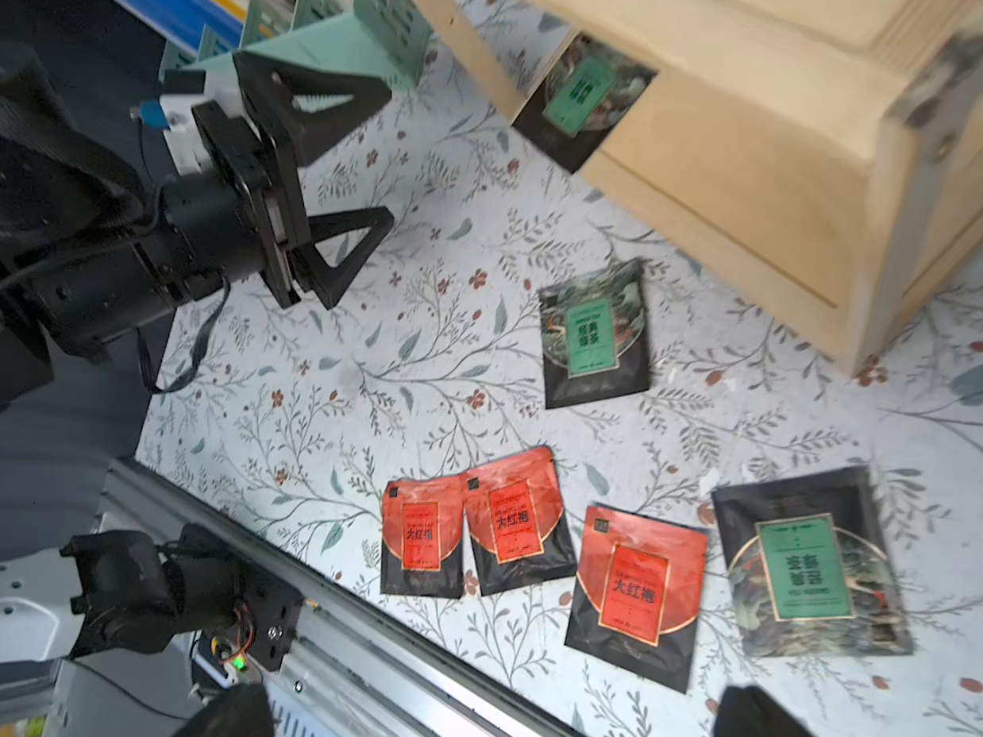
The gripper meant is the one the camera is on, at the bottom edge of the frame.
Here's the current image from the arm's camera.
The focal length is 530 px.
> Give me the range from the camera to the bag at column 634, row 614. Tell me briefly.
Somewhere near 33.8 centimetres.
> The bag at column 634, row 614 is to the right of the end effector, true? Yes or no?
yes
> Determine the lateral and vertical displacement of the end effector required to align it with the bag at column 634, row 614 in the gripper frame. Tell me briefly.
Move 8.4 centimetres right and 17.2 centimetres down.
